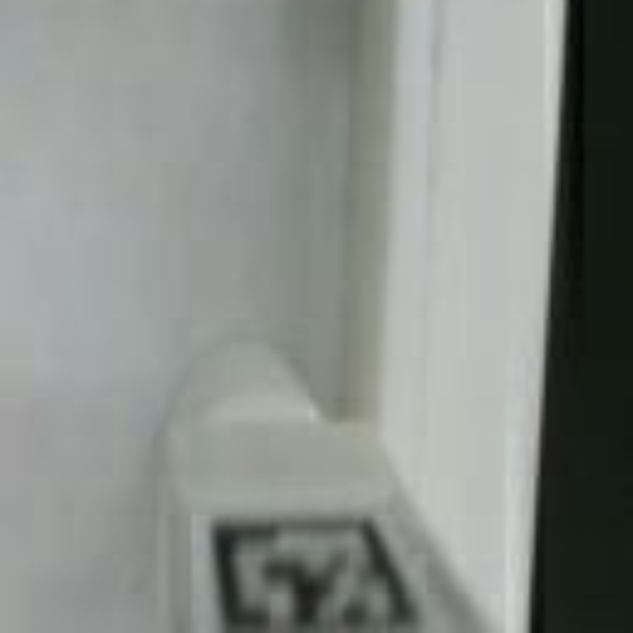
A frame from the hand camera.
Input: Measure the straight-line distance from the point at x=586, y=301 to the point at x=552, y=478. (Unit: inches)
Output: My estimate is 0.8 in.
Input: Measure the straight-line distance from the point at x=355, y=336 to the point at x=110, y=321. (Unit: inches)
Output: My estimate is 1.7 in.
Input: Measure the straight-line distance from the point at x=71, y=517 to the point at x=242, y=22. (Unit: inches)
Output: My estimate is 2.4 in.
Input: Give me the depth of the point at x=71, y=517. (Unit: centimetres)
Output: 14.0 cm or so.
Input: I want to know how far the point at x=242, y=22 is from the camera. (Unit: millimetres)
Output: The camera is 140 mm from the point at x=242, y=22.
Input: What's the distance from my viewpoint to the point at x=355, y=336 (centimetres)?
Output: It's about 13.8 cm away.
